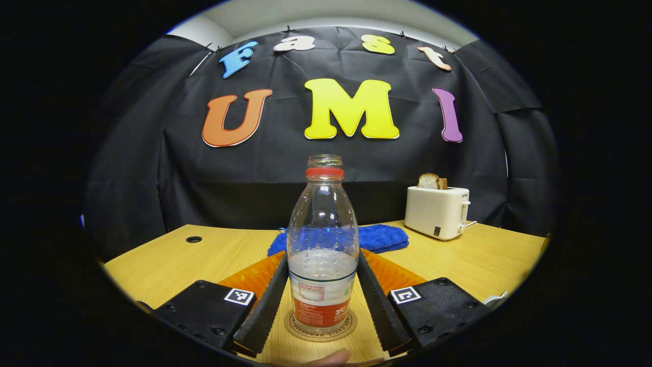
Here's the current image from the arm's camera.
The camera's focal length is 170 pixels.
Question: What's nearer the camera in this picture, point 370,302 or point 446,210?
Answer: Point 370,302.

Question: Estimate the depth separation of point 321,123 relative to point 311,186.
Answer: 39.1 cm.

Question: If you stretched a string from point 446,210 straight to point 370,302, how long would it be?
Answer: 39.9 cm.

